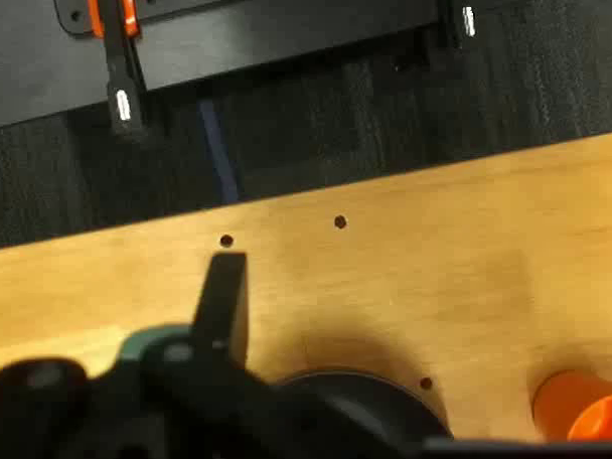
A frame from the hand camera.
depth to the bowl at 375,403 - 502 mm.
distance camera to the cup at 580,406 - 467 mm.
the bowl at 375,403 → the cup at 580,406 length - 130 mm.
